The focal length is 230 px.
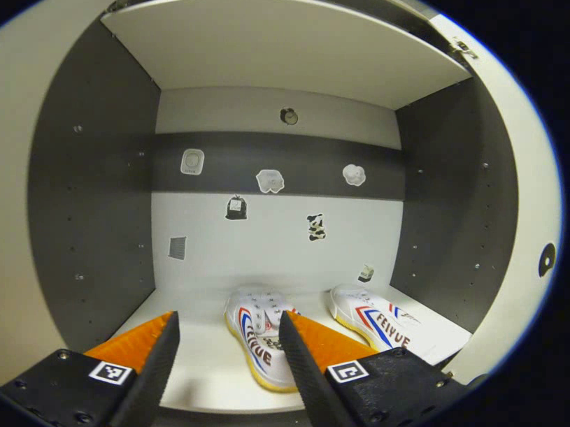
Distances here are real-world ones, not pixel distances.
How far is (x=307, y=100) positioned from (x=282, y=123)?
0.224ft

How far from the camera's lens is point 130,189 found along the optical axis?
230 millimetres

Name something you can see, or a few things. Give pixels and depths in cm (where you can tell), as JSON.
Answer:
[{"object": "higher shelf", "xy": [285, 40]}, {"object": "back panel", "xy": [271, 243], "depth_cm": 33.6}, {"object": "cabinet shelf", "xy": [201, 383], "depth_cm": 13.6}]

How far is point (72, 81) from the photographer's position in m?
0.087

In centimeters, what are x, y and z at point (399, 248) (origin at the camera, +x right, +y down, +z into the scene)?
(22.9, 7.4, 39.6)

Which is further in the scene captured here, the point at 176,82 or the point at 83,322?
the point at 176,82

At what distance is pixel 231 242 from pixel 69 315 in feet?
0.805

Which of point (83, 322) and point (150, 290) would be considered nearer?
point (83, 322)

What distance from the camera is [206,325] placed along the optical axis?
252mm

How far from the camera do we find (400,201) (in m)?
0.383

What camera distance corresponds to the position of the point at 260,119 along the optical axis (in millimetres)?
308

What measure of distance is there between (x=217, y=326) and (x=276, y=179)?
24.9 centimetres

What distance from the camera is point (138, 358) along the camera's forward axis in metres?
0.064

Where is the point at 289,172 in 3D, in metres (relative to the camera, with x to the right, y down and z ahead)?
(0.008, -0.069, 0.326)

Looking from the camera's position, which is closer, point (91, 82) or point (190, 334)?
point (91, 82)

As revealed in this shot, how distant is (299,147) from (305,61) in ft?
0.503

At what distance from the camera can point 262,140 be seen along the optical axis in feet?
1.018

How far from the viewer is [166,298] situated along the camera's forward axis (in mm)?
299
